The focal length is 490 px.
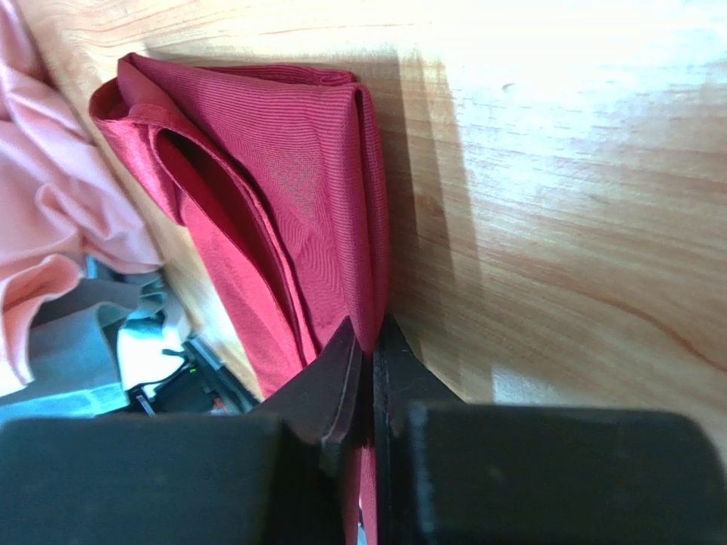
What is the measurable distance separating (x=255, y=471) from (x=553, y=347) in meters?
0.079

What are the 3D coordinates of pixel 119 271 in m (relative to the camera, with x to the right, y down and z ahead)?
(-0.221, -0.001, 0.442)

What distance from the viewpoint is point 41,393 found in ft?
1.157

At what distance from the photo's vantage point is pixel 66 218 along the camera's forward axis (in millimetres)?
429

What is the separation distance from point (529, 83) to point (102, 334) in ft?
1.252

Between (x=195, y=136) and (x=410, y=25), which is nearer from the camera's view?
(x=410, y=25)

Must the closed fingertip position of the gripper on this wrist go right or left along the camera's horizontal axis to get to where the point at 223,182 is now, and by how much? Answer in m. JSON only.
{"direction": "left", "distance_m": 0.051}

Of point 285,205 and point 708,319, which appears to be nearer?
point 708,319

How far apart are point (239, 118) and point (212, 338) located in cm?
37.6

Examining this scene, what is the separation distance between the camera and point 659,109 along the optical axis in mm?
60

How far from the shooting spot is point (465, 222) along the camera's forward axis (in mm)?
99

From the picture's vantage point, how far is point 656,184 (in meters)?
0.065

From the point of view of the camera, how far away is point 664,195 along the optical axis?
0.065 m

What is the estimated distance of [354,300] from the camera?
11.8cm

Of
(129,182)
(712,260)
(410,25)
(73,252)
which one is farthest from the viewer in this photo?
(73,252)

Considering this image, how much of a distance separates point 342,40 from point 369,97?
14 millimetres

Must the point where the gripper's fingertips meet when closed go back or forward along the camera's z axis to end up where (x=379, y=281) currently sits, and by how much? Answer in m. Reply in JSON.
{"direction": "back", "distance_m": 0.030}

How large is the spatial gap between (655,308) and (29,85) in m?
0.486

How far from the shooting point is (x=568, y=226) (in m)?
0.080

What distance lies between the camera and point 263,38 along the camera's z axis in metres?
0.124

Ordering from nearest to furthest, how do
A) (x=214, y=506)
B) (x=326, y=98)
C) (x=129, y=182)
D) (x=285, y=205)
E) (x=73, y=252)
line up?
(x=214, y=506)
(x=326, y=98)
(x=285, y=205)
(x=129, y=182)
(x=73, y=252)

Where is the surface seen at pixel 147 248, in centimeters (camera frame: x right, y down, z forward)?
(-19.5, -2.2, 44.1)

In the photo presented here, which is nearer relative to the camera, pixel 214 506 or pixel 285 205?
pixel 214 506

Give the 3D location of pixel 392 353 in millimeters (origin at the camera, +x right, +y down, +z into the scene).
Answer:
(7, 18, 111)

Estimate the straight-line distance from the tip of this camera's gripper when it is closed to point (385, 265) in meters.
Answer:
0.036

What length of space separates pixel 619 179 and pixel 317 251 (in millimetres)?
93

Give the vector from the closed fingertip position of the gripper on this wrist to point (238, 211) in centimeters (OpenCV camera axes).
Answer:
(-4.7, -3.9, 3.1)
